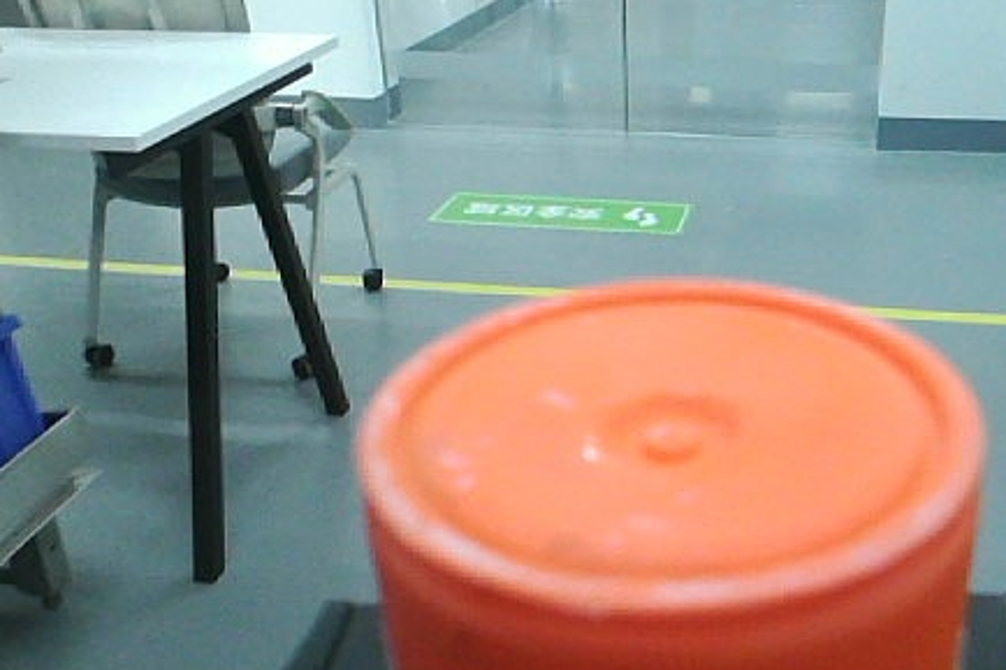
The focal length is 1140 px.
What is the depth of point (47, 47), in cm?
194.8
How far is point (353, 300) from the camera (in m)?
2.793
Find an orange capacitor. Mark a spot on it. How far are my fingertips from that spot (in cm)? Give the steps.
Where the fingertips would meet: pixel (669, 645), depth ~ 12.0 cm
Orange capacitor: pixel (671, 608), depth ~ 6.7 cm
Ahead = object depth - fingertip depth = 6.7 - 12.0 = -5.3 cm
Right of the fingertips ~ 0.0 cm
Down from the fingertips ~ -1.6 cm
Distance = sqrt(ahead**2 + right**2 + down**2) = sqrt((-5.3)**2 + 0.0**2 + (-1.6)**2) = 5.5 cm
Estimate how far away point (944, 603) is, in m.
0.075
